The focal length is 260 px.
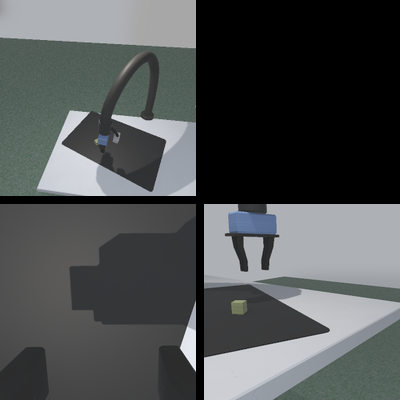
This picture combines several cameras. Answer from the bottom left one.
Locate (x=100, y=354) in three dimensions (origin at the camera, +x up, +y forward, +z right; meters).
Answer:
(-0.039, 0.191, 0.002)

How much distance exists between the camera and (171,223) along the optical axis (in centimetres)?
16.2

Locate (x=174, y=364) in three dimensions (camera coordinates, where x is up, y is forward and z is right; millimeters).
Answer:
(-22, 87, 27)

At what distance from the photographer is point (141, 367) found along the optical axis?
18.9 cm

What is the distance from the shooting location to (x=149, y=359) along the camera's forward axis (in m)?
0.187

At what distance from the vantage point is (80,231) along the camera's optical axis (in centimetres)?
17.0

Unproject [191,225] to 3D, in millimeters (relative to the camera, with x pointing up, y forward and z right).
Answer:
(50, 160, 60)

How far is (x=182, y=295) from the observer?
0.172m

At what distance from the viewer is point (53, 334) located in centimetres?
19.1

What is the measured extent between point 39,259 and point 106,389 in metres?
0.108

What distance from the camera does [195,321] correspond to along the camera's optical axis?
0.581 ft

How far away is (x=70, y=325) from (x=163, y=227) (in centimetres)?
9.4

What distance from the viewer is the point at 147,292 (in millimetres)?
175

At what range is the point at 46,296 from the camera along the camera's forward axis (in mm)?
185
